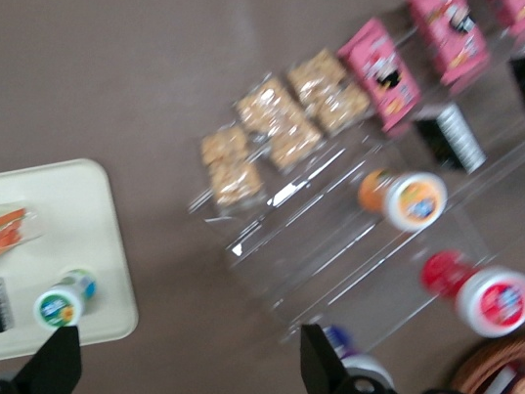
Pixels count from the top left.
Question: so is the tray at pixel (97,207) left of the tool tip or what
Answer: yes

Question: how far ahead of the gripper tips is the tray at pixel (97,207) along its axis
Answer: 37.7 cm

